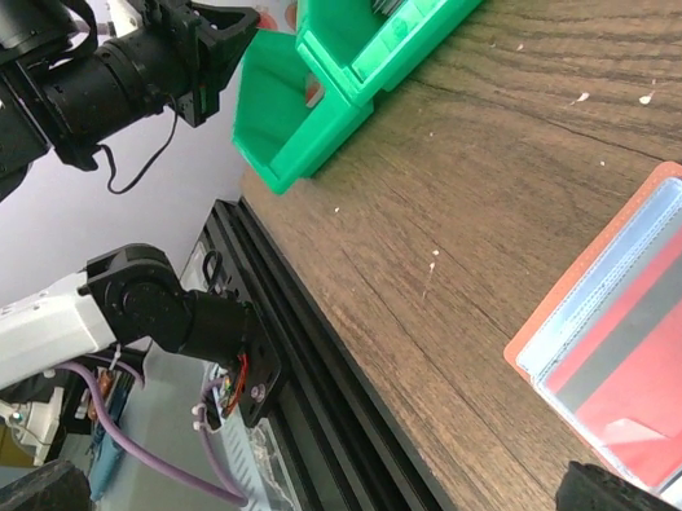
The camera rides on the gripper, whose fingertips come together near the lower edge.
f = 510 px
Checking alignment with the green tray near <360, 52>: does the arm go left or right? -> right
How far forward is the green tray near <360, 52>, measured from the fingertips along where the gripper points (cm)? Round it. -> 33
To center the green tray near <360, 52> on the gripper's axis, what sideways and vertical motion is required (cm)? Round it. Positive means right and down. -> 3, -9
